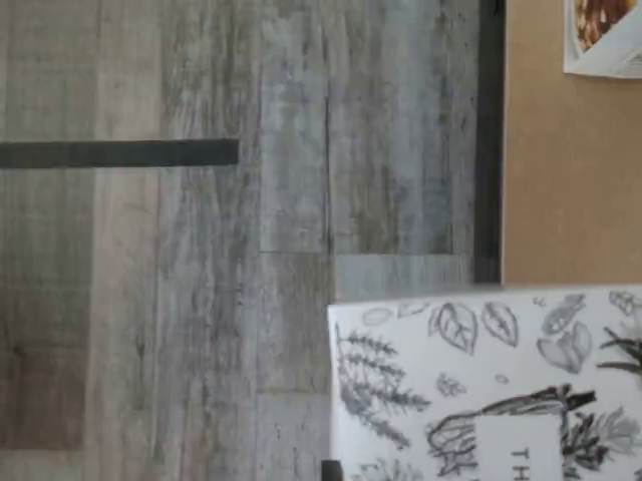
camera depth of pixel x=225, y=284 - 0.42m
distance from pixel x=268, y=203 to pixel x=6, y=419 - 0.24m
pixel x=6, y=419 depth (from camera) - 0.42m
